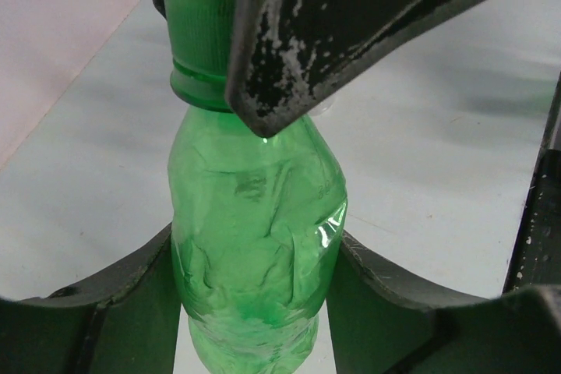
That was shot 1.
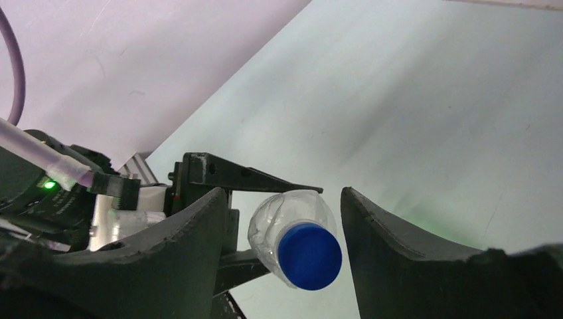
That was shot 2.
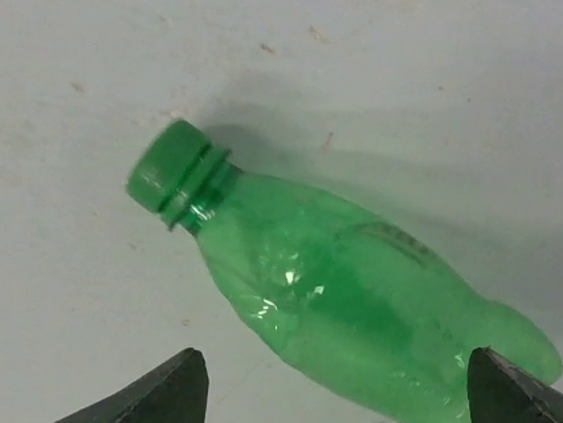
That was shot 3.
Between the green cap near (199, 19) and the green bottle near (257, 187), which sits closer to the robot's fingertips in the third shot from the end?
green bottle
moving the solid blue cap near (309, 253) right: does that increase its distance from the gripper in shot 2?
Yes.
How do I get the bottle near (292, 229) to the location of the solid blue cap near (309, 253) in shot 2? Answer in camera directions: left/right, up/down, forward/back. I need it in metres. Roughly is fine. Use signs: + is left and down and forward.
(-0.01, 0.01, 0.00)
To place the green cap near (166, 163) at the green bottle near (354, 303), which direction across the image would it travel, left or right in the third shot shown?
right
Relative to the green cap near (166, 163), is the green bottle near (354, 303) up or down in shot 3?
down
